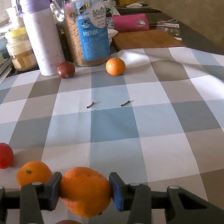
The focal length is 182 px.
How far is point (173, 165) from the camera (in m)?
0.193
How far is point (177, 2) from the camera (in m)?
1.074
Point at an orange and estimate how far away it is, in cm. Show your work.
Pixel: (86, 195)
Edges: (60, 180), (109, 204)
Span in the image = √((109 − 60)² + (204 − 180)²) = 55 px
Physical span ≈ 3.7 cm
Distance = focal length × physical span / span in the image = 182 × 3.7 / 55 = 12.2 cm
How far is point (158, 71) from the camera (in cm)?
33.3
